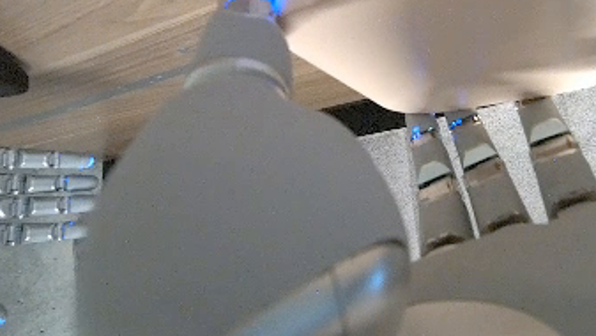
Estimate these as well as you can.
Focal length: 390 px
> how far away is the point at 43,22 from the camera in this shot
A. 68.1 centimetres B. 38.5 centimetres
B.
> Guess how far the point at 519,188 is from the lens.
A. 43.6 centimetres B. 93.1 centimetres C. 9.6 centimetres D. 20.5 centimetres
A.
> For this image, determine the depth of the point at 30,9.
A. 5.3 centimetres B. 10.0 centimetres C. 19.2 centimetres D. 36.8 centimetres
D.
